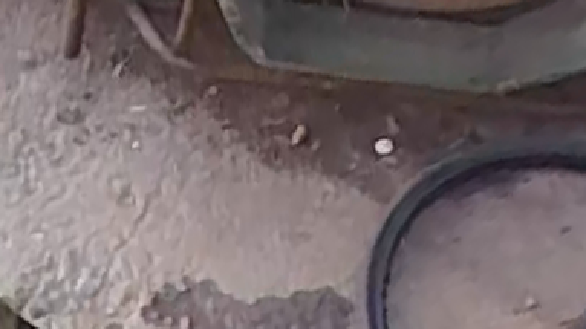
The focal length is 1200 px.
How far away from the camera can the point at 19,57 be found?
6.672 feet

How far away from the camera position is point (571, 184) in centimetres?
184.9

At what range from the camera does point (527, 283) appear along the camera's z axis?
1.711m

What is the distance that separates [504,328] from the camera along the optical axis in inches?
65.44

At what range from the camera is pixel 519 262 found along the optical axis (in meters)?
1.741

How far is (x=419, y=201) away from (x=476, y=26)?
0.323 metres

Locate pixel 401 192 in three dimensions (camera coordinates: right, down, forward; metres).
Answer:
(0.163, 0.041, 1.804)

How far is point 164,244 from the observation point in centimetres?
174.2

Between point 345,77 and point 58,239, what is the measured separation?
0.497 metres

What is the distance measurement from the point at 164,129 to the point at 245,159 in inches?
5.65

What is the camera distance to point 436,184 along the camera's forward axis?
1.833 m

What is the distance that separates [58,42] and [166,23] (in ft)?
0.808

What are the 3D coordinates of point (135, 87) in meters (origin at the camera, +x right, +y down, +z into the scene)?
(-0.259, -0.126, 1.966)

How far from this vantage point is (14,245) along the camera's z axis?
172.5 centimetres

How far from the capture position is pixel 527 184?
1855 millimetres

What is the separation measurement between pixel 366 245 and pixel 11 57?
70.8cm

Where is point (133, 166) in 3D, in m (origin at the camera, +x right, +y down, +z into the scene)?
(-0.244, 0.002, 1.835)

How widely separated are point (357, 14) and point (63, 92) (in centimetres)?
50.3
